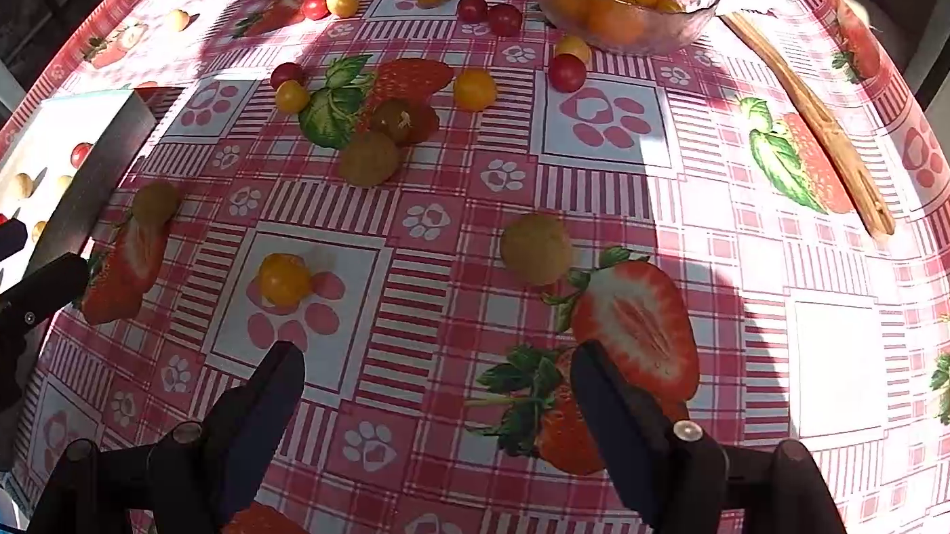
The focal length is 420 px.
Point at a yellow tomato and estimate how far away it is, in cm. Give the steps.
Location: (474, 86)
Edge pixels: (453, 90), (496, 90)
Size in pixels = 496 - 453 = 43 px
True size ≈ 2.1 cm
Distance from the camera = focal length · true size / size in pixels = 420 · 2.1 / 43 = 20.5 cm
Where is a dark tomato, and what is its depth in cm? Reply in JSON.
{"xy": [470, 6], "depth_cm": 23.6}
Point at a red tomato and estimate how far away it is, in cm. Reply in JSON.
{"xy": [565, 70], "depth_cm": 19.2}
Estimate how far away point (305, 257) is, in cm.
17.5
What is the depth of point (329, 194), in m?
0.191
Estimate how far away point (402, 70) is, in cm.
23.0
